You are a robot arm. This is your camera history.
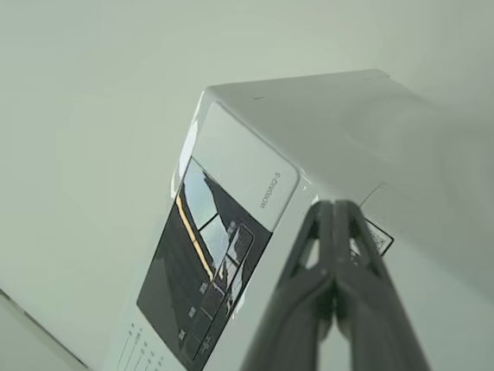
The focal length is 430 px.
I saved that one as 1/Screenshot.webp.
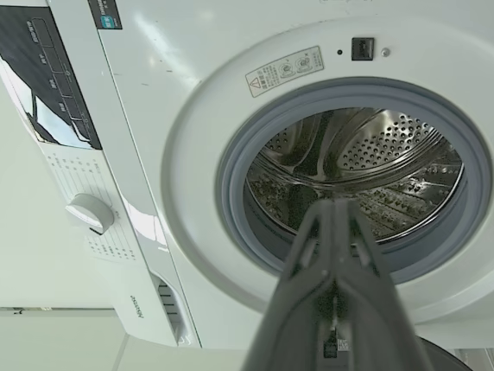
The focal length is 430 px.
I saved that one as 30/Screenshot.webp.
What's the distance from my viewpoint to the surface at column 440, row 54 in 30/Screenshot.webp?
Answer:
Roughly 15.5 inches
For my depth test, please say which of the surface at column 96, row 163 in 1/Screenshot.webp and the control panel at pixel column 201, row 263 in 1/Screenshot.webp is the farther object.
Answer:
The surface at column 96, row 163 in 1/Screenshot.webp
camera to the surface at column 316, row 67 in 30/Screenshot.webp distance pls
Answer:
Roughly 16.8 inches
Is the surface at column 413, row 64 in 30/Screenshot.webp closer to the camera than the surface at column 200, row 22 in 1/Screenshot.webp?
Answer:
Yes
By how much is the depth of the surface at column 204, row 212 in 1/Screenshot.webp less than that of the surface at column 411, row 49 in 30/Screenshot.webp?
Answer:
2.7 inches
